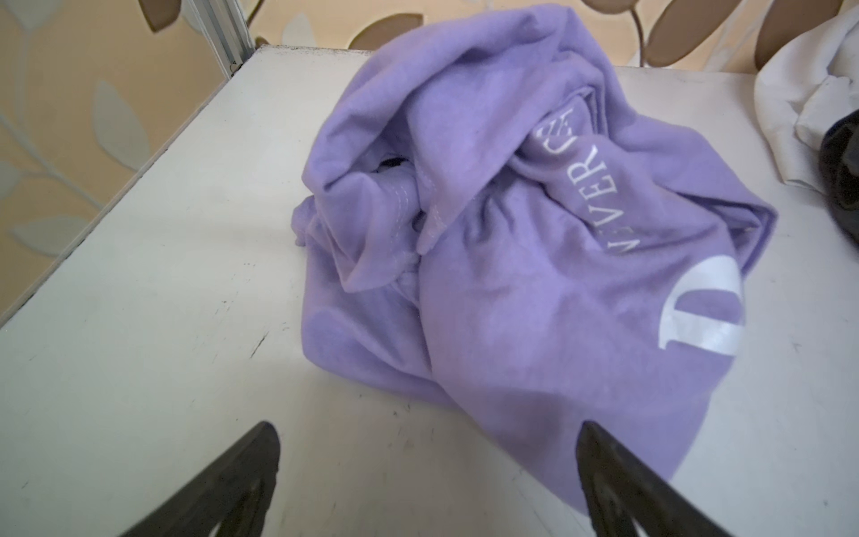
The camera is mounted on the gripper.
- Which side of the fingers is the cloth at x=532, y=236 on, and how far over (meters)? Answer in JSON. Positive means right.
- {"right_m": 0.044}
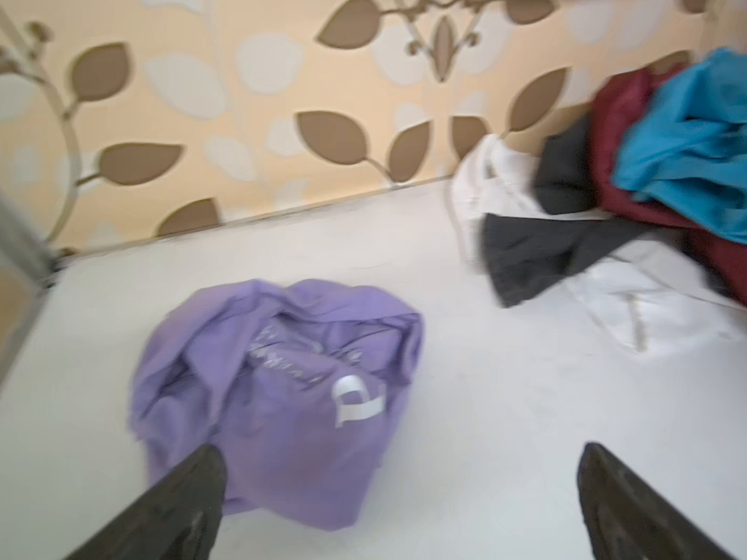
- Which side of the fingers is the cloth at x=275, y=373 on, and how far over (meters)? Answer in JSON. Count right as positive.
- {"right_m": -0.095}
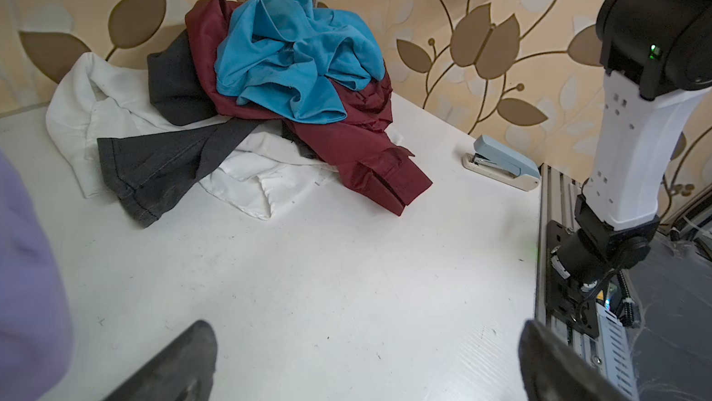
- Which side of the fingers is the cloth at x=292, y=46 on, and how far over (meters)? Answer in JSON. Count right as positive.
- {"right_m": -0.111}
